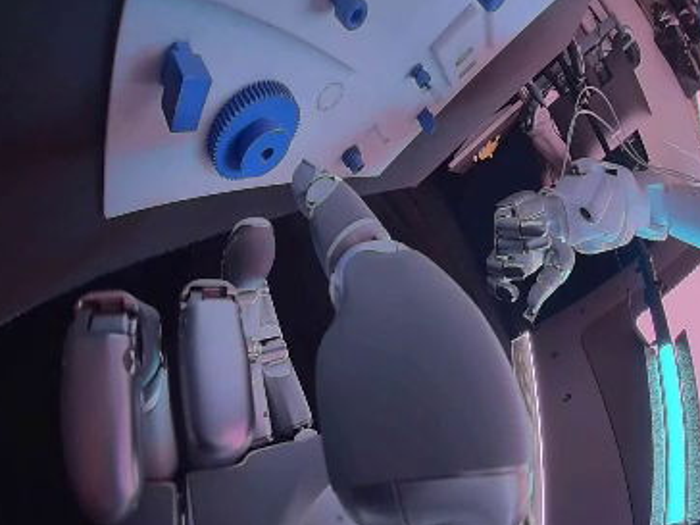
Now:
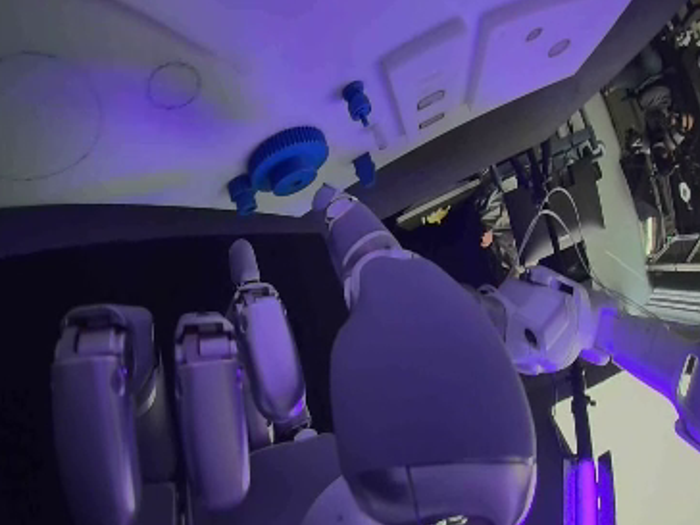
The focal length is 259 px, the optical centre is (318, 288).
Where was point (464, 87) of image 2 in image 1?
[485, 39]
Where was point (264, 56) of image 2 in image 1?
[374, 67]
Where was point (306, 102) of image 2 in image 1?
[391, 86]
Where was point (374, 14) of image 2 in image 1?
[426, 26]
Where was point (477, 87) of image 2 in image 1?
[494, 36]
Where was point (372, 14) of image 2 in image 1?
[425, 26]
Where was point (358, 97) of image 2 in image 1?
[421, 73]
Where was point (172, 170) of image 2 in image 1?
[314, 150]
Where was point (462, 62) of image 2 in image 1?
[479, 27]
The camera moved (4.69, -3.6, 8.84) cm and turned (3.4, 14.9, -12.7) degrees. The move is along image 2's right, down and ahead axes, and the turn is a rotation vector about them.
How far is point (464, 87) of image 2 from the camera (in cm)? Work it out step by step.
Same point in image 1: (485, 39)
Lens distortion: too large to triangulate
Estimated depth ≈ 15.9 cm
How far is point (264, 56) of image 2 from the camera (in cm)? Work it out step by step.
Same point in image 1: (374, 67)
Lens distortion: too large to triangulate
Estimated depth ≈ 9.2 cm
